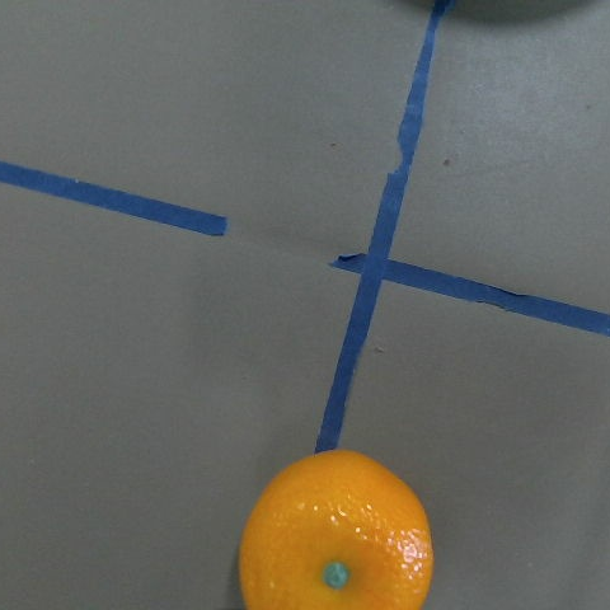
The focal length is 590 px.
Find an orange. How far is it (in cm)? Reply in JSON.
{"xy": [336, 539], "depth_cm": 21.3}
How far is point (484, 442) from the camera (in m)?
0.25
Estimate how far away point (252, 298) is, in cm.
25.5
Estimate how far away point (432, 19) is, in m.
0.27
